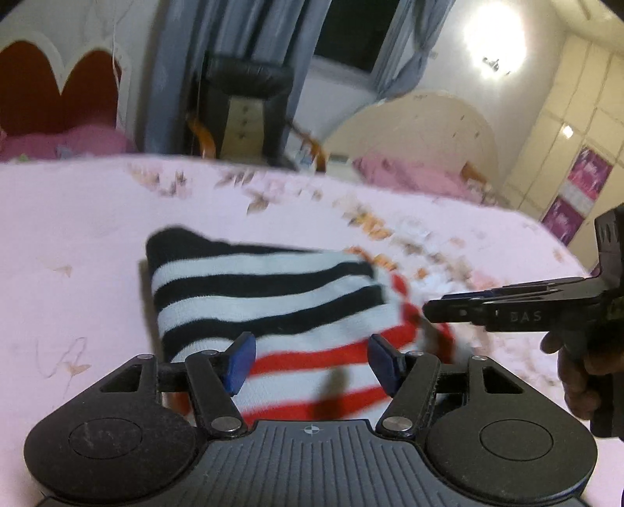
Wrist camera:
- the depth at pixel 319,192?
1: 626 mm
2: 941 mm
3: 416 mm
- 3
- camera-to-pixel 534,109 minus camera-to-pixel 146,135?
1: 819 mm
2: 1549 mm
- 1
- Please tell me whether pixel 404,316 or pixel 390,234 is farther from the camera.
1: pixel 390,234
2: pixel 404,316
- 1
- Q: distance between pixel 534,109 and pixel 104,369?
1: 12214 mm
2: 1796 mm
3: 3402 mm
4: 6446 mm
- 3
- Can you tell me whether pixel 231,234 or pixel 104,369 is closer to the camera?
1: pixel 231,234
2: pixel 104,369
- 2
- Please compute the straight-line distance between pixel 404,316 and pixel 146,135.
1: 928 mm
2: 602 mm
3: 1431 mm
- 3
